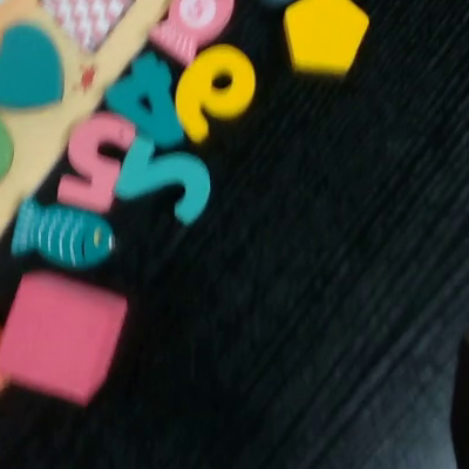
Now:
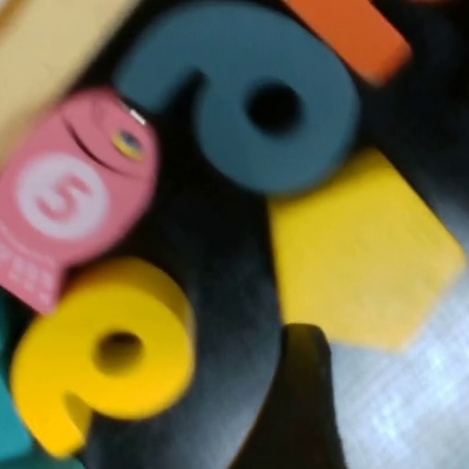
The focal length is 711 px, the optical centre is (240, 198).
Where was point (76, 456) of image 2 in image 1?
[204, 150]
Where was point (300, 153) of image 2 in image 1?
out of view
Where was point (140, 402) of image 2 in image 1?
[232, 107]
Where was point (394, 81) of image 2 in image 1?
out of view
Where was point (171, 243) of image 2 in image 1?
[243, 39]
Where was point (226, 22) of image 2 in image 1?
out of view
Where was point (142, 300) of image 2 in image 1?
[232, 54]
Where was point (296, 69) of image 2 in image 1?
out of view
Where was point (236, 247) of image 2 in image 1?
[272, 38]
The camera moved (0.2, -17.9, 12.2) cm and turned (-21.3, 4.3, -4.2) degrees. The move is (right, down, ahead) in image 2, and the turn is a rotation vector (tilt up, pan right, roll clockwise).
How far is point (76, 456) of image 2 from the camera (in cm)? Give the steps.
Match in image 1: (204, 150)
Lens distortion: small
With the camera's turn undone = (204, 150) rotated by (21.3, -4.3, 4.2) degrees = (158, -142)
Shift in y = -142 - 456 = -598 px
Pixels from centre = -142 - 198 = -340 px
Depth = (focal length * move down - pixels from centre * move ahead) / shift = (711 * (-17.9) - (-340) * 12.2) / (-598) = (-12726.9 - (-4148)) / (-598) = -8578.9 / (-598) = 14.3 cm
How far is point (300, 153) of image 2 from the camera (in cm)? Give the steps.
Match in image 1: out of view, so can't triangulate
Depth by eye ~ 11.9 cm
